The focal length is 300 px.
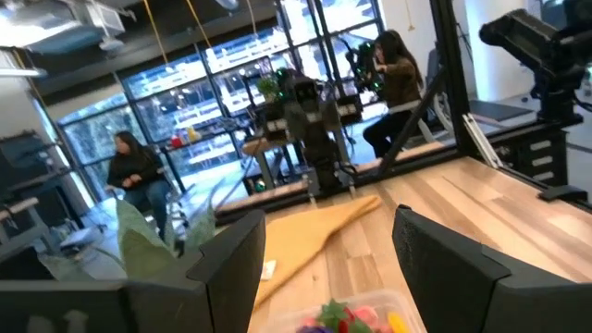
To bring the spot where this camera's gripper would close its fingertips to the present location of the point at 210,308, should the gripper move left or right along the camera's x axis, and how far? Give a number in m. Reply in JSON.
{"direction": "left", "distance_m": 0.028}

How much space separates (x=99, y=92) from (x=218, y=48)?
1.843 metres

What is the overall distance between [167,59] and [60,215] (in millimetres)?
2434

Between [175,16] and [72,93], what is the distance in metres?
1.872

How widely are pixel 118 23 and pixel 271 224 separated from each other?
173.67 inches

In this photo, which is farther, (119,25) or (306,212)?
(119,25)

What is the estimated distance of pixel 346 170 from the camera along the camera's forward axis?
814 mm

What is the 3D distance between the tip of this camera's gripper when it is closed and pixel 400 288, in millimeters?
364

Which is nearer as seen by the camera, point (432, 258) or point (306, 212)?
point (432, 258)

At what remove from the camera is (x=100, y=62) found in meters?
4.144

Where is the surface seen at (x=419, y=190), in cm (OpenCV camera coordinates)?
(27.2, 4.6, 67.5)

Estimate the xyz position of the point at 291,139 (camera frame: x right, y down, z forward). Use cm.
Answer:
(-1.4, -6.0, 59.3)

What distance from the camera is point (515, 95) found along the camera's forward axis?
12.215 ft

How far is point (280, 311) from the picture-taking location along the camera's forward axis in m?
0.446

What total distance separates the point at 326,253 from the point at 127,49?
4.674 metres

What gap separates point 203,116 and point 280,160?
200.2 centimetres

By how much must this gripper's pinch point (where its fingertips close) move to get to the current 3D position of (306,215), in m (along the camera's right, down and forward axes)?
(0.007, 0.085, 0.566)

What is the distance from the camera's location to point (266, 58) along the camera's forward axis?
4087 mm

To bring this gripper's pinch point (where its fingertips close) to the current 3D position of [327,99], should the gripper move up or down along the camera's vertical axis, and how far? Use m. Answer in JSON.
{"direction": "up", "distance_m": 0.155}

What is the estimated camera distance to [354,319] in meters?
0.320

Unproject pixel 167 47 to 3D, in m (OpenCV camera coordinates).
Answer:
(-1.804, -1.680, 4.091)

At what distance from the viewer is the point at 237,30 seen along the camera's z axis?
402.4 centimetres

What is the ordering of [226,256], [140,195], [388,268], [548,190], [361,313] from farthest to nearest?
[140,195], [548,190], [388,268], [361,313], [226,256]

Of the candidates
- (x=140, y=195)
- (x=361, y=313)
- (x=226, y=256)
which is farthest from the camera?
(x=140, y=195)

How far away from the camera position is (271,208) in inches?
32.18

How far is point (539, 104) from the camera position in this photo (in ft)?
2.511

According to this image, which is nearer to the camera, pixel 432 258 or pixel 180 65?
pixel 432 258
